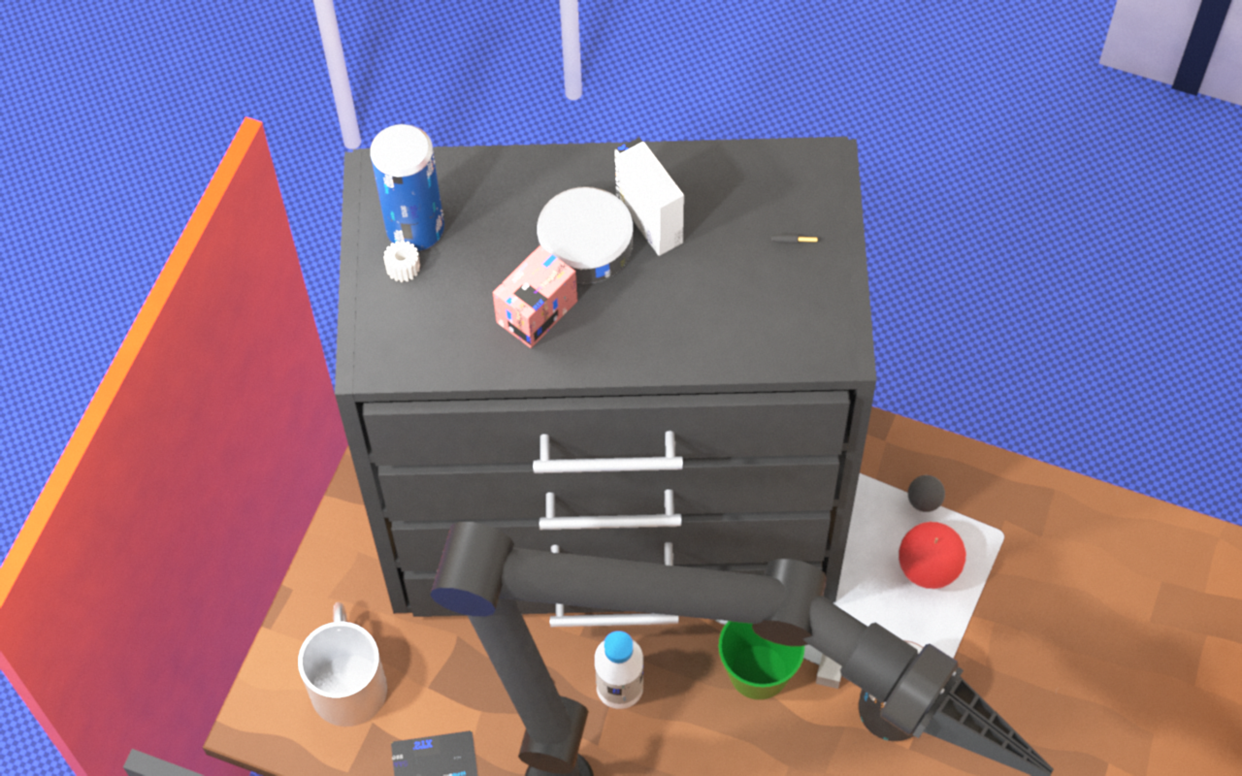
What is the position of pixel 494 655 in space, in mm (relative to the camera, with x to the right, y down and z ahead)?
(-110, 233, 2011)

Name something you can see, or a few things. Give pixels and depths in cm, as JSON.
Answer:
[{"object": "can", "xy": [408, 185], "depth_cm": 199.0}]

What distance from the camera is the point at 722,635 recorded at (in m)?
2.386

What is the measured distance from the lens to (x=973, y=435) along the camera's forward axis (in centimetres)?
358.3

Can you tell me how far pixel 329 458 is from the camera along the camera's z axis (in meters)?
3.225

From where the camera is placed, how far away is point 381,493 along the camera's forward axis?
7.375 feet

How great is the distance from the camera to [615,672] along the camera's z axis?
92.49 inches

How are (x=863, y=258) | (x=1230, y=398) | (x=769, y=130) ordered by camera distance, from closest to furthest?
(x=863, y=258)
(x=1230, y=398)
(x=769, y=130)

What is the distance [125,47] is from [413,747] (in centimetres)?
191.3

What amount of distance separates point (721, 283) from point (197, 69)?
6.780 ft

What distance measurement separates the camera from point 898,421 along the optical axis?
2.582 metres

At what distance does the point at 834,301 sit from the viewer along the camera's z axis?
2063 millimetres

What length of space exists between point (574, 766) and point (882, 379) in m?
1.469

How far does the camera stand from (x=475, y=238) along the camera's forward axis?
209.8 centimetres

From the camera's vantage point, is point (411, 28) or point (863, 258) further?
point (411, 28)

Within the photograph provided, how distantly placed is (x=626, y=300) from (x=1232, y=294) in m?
1.897

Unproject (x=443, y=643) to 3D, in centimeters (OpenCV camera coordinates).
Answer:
(-18.9, 27.3, 246.7)

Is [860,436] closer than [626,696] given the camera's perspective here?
Yes
